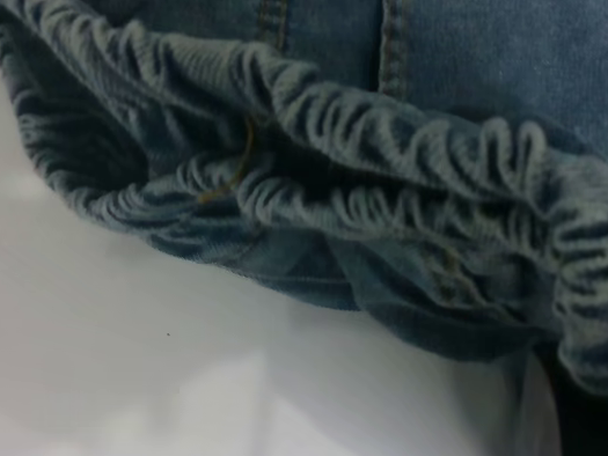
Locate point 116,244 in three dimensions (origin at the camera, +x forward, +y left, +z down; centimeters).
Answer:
(17.5, 4.5, 0.4)

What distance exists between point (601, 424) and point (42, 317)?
0.415 ft

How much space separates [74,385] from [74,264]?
1.15 inches

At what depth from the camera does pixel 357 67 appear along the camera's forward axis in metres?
0.158

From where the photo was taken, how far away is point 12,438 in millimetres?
170

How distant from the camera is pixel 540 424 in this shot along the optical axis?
0.117 metres

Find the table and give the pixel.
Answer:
[132, 389]

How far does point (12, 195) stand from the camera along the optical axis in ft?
0.551

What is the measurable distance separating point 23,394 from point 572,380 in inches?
4.93

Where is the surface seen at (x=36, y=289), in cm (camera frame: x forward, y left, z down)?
(17.0, 6.2, 1.5)

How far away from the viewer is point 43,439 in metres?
0.171

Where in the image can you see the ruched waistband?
(420, 168)

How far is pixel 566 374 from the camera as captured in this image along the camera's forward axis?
10.8cm

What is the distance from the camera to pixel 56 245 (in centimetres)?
17.1

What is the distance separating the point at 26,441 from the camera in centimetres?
17.0
